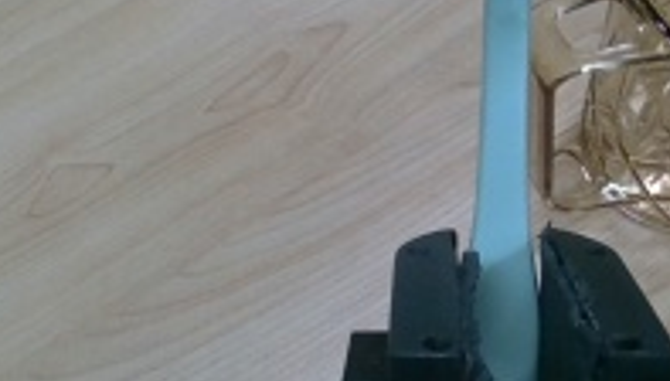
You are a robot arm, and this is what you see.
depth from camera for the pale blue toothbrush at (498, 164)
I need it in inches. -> 4.0 inches.
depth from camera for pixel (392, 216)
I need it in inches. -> 9.6 inches.
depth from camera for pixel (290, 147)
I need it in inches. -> 10.2 inches.
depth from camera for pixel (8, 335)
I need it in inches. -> 9.3 inches.
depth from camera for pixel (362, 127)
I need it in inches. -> 10.3 inches.
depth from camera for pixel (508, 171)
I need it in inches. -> 4.0 inches.
